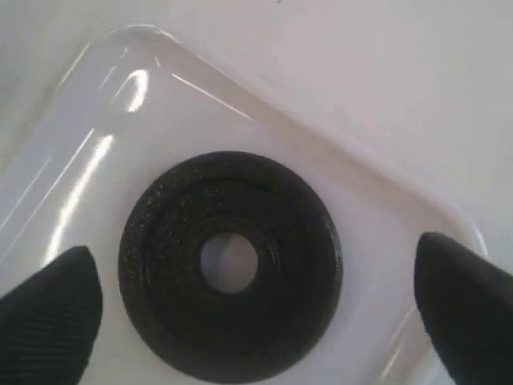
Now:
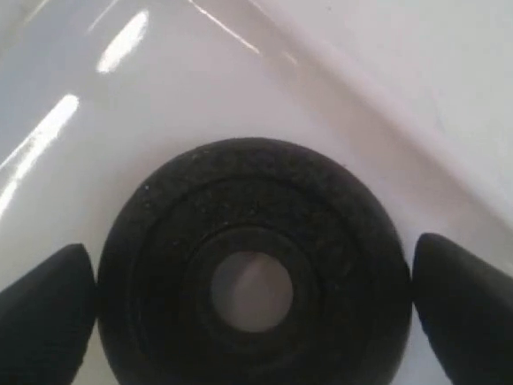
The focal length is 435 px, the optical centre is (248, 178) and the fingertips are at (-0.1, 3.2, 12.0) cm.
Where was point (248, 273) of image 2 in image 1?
[227, 250]
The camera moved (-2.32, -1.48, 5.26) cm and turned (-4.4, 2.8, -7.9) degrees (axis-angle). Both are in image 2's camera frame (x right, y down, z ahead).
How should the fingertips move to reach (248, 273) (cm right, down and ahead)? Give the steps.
Match in image 1: (227, 250)
Lens distortion: small
With the camera's turn undone = (227, 250) rotated by (4.4, -2.8, 7.9) degrees = (199, 211)
Parallax in y = 211 − 273 = -62 px
Pixels from centre = 211 − 178 = 33 px
Depth = (focal length × move down − pixels from centre × move ahead) / parallax = (435 × (-1.48) − 33 × 5.26) / (-62) = (-643.8 − 173.58) / (-62) = -817.38 / (-62) = 13.2 cm
Right of the camera = (x − centre x) × depth / focal length = (248 − 248) × 13.2 / 435 = 0.0 cm
Down from the camera = (y − centre y) × depth / focal length = (273 − 178) × 13.2 / 435 = 2.9 cm
From the fingertips = (right, down, depth) − fingertips = (0.0, 2.9, 13.2) − (-0.1, 3.2, 12.0) = (0.1, -0.3, 1.2) cm
Between the fingers? maybe
